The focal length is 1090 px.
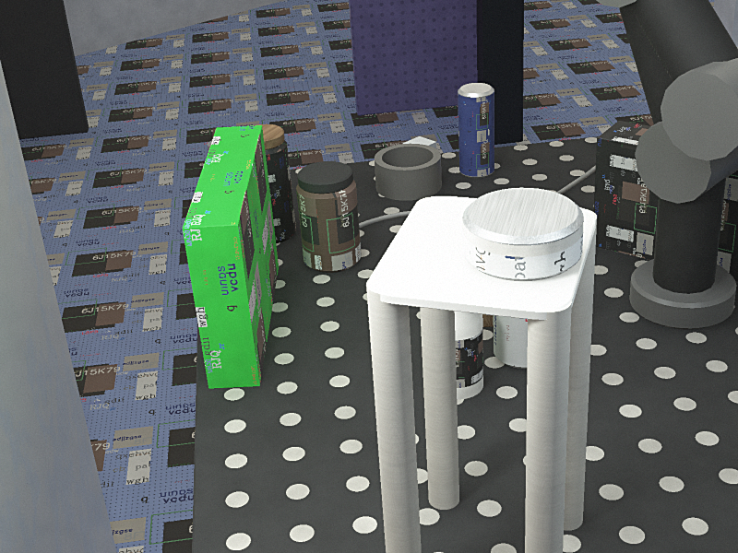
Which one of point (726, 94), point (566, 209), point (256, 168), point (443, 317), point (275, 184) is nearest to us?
point (566, 209)

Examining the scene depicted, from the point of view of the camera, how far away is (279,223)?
1.469 metres

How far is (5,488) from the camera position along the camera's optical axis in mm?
1350

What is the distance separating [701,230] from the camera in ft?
3.946

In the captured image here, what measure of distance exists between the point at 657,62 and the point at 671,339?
31.0 cm

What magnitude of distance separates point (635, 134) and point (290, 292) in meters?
0.474

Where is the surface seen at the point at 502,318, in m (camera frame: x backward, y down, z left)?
(-1.169, 0.045, -0.143)

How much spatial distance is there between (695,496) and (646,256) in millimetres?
451

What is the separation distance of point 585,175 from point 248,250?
63.9 centimetres

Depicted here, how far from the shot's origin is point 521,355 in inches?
46.40

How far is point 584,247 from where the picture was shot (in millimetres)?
788

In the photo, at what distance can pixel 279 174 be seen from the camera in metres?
1.438

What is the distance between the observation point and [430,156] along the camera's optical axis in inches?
63.64

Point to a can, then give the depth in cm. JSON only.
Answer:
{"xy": [476, 130], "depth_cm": 158.9}

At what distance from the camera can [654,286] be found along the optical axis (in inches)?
49.65

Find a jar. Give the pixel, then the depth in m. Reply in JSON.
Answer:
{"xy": [328, 217], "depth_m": 1.361}

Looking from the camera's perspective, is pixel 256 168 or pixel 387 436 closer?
pixel 387 436

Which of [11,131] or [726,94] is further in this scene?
[11,131]

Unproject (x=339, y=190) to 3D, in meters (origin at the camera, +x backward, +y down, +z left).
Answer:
(-1.353, -0.107, 0.036)
